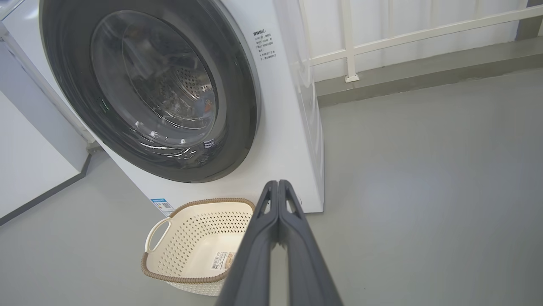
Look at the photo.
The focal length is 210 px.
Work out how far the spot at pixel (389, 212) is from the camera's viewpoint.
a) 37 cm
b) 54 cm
b
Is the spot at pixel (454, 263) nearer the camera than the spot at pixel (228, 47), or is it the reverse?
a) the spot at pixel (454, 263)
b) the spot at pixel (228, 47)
b
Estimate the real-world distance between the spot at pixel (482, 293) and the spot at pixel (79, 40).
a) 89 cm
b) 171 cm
a
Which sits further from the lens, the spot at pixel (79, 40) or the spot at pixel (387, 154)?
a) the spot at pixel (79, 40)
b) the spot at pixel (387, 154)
b
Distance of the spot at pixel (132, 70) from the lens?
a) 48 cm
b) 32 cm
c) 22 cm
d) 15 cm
a
